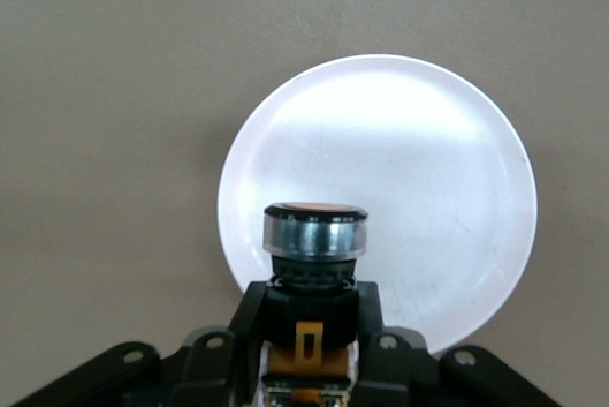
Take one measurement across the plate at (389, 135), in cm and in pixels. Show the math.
Actual span ≈ 18.2 cm
Edges: (234, 142), (532, 240)
Span in pixels = sqrt((532 - 234)^2 + (240 - 142)^2) = 314 px
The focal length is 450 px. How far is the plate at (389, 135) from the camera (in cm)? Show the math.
Depth = focal length * actual span / span in pixels = 450 * 18.2 / 314 = 26.1 cm
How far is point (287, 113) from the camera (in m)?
0.261
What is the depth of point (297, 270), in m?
0.142
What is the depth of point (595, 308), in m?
0.279
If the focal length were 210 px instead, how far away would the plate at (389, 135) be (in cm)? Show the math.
Depth = focal length * actual span / span in pixels = 210 * 18.2 / 314 = 12.2 cm
